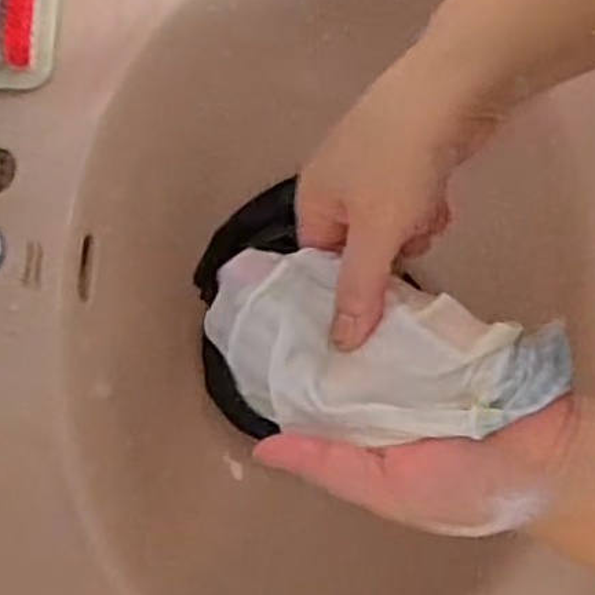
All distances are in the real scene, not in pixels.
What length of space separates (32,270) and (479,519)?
0.917 ft

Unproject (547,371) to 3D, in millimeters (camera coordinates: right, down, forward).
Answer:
(100, 29, 329)

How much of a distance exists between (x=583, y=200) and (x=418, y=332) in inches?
6.54

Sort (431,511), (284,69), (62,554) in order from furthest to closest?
(284,69)
(62,554)
(431,511)

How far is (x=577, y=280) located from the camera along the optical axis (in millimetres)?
461

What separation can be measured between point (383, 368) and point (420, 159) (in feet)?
0.29

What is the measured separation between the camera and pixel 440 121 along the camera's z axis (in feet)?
1.05

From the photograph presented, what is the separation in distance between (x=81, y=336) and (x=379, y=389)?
206 millimetres

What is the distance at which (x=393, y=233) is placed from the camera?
0.34m

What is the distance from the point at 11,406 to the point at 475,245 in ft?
0.90

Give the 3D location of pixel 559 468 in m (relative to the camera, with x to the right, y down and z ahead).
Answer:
(0.102, 0.066, 0.321)

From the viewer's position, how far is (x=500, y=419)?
31.8cm

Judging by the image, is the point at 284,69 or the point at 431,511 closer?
the point at 431,511

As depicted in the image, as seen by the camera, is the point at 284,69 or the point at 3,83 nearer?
the point at 3,83

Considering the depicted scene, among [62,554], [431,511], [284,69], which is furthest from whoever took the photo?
[284,69]

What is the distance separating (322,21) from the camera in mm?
516

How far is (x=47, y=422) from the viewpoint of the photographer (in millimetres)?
465

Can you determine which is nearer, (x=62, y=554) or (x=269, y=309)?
(x=269, y=309)

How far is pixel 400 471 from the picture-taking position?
12.86 inches

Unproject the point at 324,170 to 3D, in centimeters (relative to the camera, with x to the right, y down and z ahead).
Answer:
(1.2, -5.6, 36.0)

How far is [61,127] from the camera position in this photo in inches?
18.88

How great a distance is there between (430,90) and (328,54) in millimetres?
232

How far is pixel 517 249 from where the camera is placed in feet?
1.54
